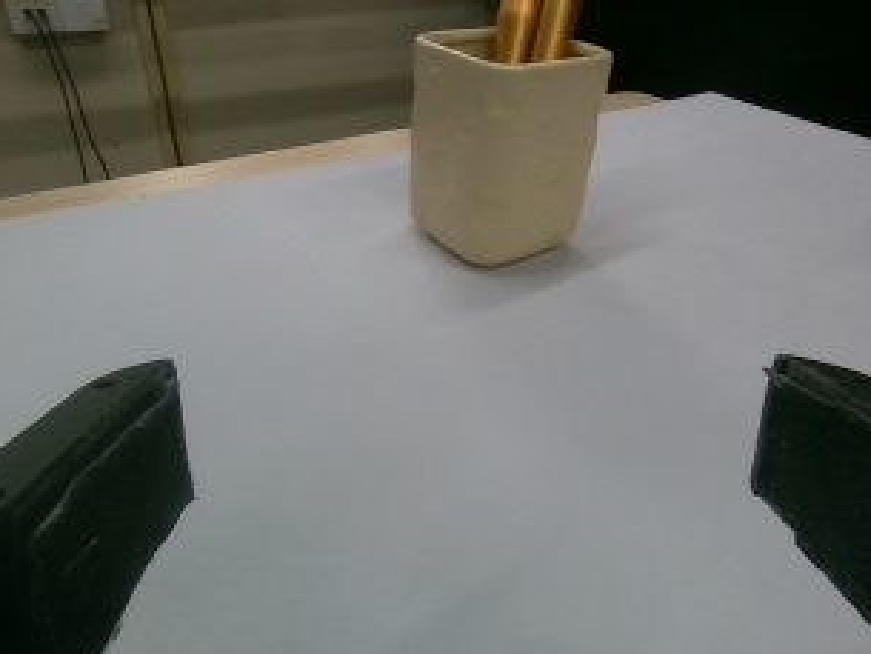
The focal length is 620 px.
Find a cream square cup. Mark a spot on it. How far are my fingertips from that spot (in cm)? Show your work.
Where the fingertips would meet: at (462, 384), depth ≈ 11.4 cm
Cream square cup: at (504, 115), depth ≈ 28.9 cm
Ahead = object depth - fingertip depth = 28.9 - 11.4 = 17.5 cm
Right of the fingertips ≈ 3.5 cm
Down from the fingertips ≈ -11.4 cm
Straight-line distance = √(ahead² + right² + down²) = √(17.5² + 3.5² + (-11.4)²) = 21.2 cm
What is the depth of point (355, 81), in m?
1.606
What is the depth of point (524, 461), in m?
0.232
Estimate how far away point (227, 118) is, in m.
1.466
